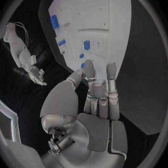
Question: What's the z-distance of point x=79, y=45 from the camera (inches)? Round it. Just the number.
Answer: 7

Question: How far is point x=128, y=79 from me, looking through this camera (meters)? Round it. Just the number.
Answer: 0.13

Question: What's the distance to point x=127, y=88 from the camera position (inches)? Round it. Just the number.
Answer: 6

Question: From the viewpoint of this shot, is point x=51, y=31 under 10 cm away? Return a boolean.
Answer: False

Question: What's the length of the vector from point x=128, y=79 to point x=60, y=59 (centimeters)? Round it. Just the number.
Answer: 57

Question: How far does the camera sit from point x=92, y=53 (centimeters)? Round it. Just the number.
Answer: 17

